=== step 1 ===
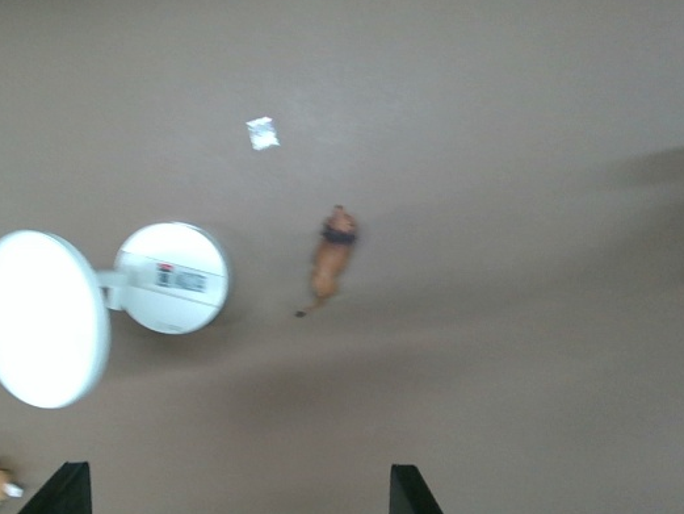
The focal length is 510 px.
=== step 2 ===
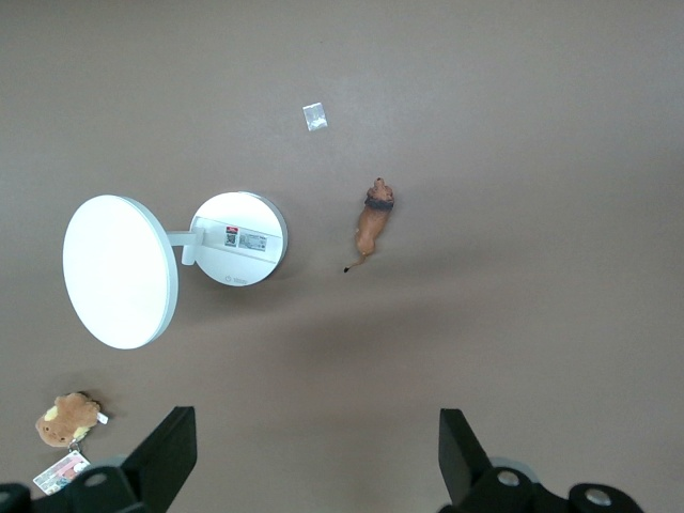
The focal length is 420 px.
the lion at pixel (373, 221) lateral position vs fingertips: Right by 1.7 in
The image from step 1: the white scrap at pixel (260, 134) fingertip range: 16.9 in
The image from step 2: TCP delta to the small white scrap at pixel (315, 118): Left by 1.1 in, up by 8.2 in and forward by 14.4 in
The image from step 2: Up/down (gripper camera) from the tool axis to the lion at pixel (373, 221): Up
